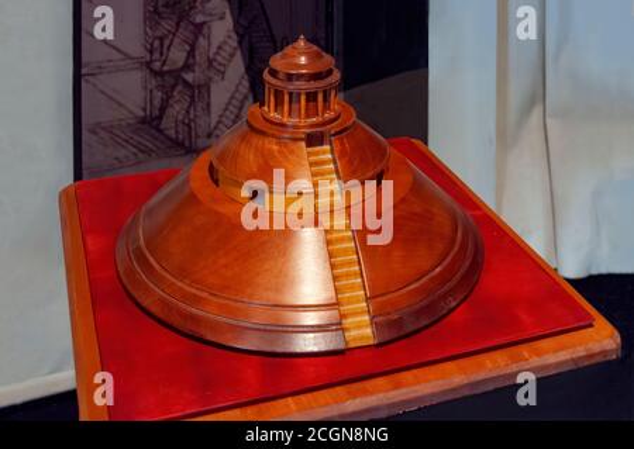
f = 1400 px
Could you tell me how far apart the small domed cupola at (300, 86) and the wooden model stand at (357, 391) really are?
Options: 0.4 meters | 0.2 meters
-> 0.4 meters
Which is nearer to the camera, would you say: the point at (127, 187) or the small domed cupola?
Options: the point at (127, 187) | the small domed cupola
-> the small domed cupola
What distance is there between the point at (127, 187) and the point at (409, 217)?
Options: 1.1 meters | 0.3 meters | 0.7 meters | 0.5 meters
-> 0.5 meters
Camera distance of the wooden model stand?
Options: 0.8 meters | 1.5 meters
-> 1.5 meters
